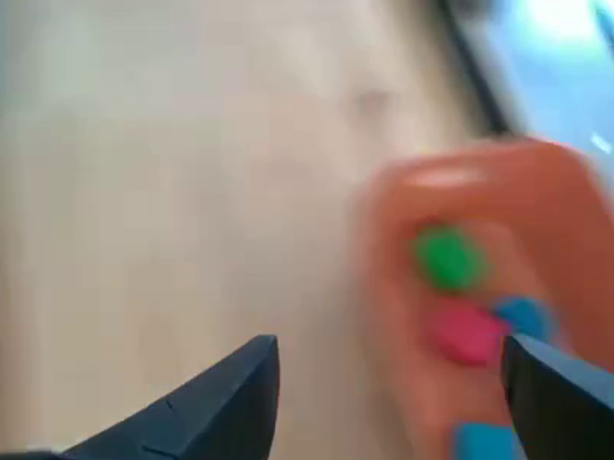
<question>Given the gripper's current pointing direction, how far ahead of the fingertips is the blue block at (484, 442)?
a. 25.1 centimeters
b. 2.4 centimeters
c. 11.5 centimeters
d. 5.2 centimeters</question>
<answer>c. 11.5 centimeters</answer>
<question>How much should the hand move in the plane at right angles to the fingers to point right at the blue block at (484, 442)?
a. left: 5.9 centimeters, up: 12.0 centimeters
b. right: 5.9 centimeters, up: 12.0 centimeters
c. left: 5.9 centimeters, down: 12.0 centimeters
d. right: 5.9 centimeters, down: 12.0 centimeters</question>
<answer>d. right: 5.9 centimeters, down: 12.0 centimeters</answer>
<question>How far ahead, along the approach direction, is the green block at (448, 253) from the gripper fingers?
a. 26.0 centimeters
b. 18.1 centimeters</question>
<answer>b. 18.1 centimeters</answer>
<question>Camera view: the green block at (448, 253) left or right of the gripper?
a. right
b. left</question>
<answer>a. right</answer>
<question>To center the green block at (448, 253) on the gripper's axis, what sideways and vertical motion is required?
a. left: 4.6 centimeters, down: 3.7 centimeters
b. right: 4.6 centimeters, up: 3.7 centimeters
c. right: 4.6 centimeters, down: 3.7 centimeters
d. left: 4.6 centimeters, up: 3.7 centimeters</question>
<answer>c. right: 4.6 centimeters, down: 3.7 centimeters</answer>
